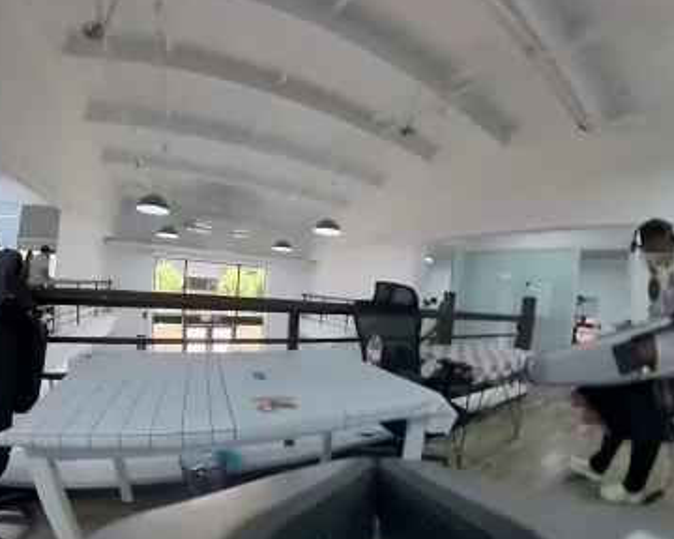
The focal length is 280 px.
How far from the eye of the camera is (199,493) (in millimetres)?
1017

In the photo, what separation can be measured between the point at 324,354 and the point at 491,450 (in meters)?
1.458

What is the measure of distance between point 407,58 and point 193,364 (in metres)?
3.320

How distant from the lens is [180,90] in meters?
3.430

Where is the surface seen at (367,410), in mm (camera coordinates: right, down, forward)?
(83, 398, 728)

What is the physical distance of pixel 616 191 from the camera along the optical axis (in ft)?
7.782

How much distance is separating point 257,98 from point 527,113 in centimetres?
348.0

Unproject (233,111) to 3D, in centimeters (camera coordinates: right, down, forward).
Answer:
(-154.6, -236.7, 398.3)

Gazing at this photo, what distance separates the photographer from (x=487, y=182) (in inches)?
151.72

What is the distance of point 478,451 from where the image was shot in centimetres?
156.7

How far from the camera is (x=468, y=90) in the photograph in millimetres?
2886

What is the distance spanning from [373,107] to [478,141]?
1652 millimetres

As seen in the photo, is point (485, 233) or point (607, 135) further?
point (485, 233)

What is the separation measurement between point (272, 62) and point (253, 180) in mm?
2887

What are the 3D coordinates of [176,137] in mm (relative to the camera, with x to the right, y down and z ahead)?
(-2614, -2214, 4310)

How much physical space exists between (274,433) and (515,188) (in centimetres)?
419.0

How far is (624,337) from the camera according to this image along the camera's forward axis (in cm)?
11.2

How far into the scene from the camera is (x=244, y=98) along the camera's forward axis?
366.3 centimetres

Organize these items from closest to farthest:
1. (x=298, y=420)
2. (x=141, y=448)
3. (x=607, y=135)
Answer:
(x=141, y=448) < (x=298, y=420) < (x=607, y=135)

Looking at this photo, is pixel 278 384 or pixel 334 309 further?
pixel 334 309

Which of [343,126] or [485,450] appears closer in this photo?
[485,450]

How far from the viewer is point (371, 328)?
1.581 meters

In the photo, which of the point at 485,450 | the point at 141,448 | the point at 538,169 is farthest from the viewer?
the point at 538,169
